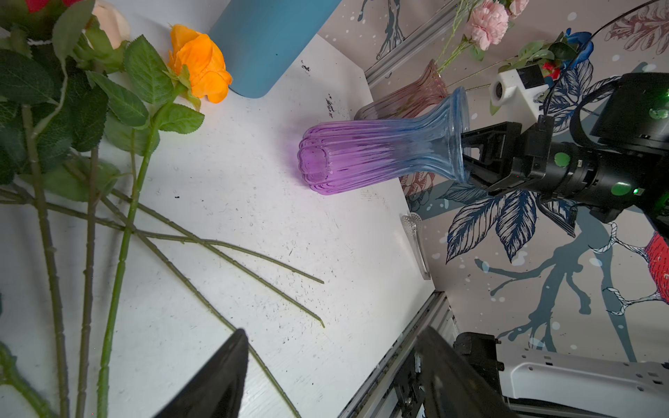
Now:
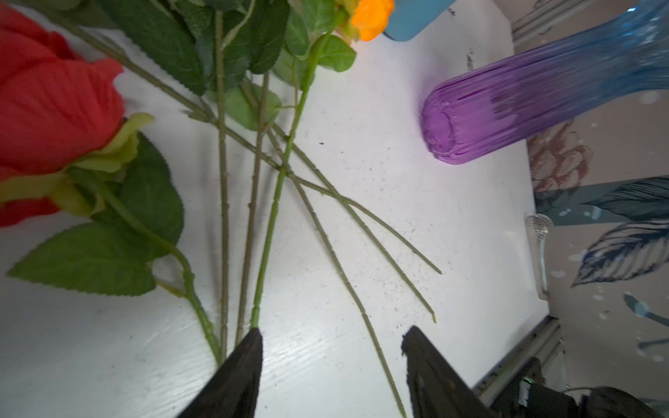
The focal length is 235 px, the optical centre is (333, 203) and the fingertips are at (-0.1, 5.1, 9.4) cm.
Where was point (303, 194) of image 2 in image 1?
[154, 248]
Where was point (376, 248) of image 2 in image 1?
[251, 277]
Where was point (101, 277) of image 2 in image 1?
out of view
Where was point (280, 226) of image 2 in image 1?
[134, 283]
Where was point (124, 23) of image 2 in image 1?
out of view
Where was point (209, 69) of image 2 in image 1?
[20, 155]
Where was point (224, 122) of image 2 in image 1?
[45, 200]
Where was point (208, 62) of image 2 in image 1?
[17, 149]
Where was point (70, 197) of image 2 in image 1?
out of view
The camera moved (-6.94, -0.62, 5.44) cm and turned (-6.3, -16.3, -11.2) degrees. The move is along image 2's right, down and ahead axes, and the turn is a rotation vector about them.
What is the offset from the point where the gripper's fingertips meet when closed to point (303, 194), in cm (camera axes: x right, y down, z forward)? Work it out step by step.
Same point in image 1: (154, 248)
Lens distortion: small
Without the rotation = (154, 248) rotated by (6.3, 16.3, 11.2) degrees = (241, 193)
Disparity in x = 241 − 303 = -62 px
Pixels from centre = 241 − 333 = -92 px
Depth = (focal length × move right − pixels from centre × move ahead) / disparity = (235 × (-6.94) − (-92) × 5.44) / (-62) = (-1630.9 − (-500.48)) / (-62) = -1130.42 / (-62) = 18.2 cm
Right of the camera = (x − centre x) × depth / focal length = (303 − 333) × 18.2 / 235 = -2.3 cm
Down from the camera = (y − centre y) × depth / focal length = (194 − 203) × 18.2 / 235 = -0.7 cm
Offset = (right, down, depth) − fingertips = (-2.3, -0.7, 18.2) − (-0.1, 5.1, 9.4) = (-2.2, -5.8, 8.8) cm
Is that point where the fingertips would close? no
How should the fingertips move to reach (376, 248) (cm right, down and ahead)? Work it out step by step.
Same point in image 1: (251, 277)
Lens distortion: small
Without the rotation = (251, 277) rotated by (6.3, 16.3, 11.2) degrees = (313, 236)
Disparity in x = 313 − 376 = -63 px
Pixels from centre = 313 − 333 = -20 px
Depth = (focal length × move right − pixels from centre × move ahead) / disparity = (235 × (-6.94) − (-20) × 5.44) / (-63) = (-1630.9 − (-108.8)) / (-63) = -1522.1 / (-63) = 24.2 cm
Right of the camera ≈ 4.5 cm
Down from the camera ≈ 4.3 cm
Offset = (right, down, depth) − fingertips = (4.5, 4.3, 24.2) − (-0.1, 5.1, 9.4) = (4.6, -0.8, 14.8) cm
Is that point where the fingertips would close? no
